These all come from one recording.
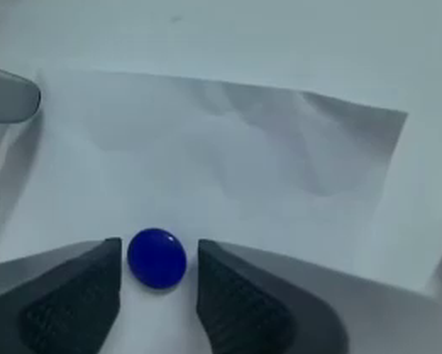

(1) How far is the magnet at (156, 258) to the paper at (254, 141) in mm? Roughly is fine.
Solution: 72 mm
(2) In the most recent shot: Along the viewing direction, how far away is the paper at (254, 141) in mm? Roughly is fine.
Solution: 118 mm
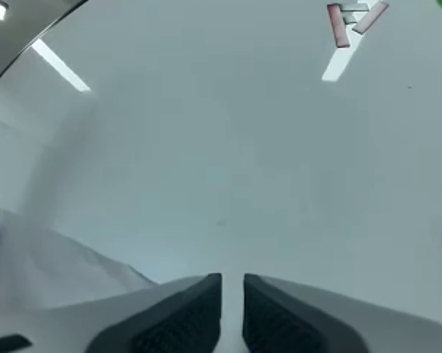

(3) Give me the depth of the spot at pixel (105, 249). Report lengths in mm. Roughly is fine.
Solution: 182 mm
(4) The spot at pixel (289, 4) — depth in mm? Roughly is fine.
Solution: 173 mm
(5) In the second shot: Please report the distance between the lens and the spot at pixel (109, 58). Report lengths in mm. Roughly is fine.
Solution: 258 mm
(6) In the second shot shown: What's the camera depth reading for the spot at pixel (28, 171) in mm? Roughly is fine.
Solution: 276 mm
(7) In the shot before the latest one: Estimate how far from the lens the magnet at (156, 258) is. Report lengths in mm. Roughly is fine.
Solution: 123 mm
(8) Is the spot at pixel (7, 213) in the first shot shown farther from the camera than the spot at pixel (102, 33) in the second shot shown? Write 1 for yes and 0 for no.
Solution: 0
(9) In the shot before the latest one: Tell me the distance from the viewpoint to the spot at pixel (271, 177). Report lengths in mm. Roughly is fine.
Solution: 118 mm
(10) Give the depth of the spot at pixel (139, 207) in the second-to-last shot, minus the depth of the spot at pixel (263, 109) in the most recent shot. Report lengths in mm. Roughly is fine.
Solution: -29 mm
